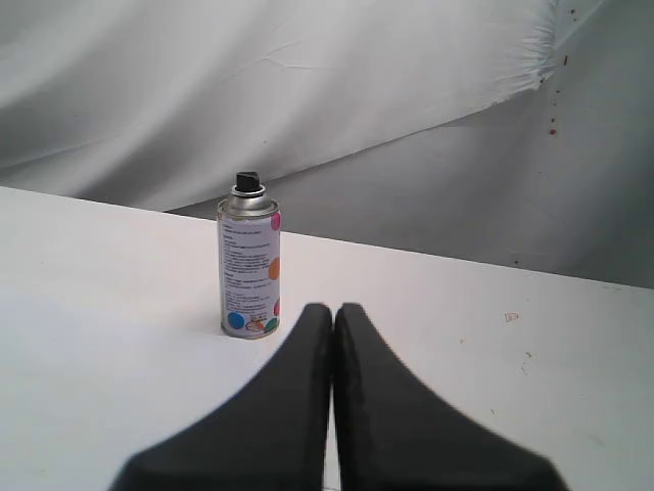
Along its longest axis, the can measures 164mm.
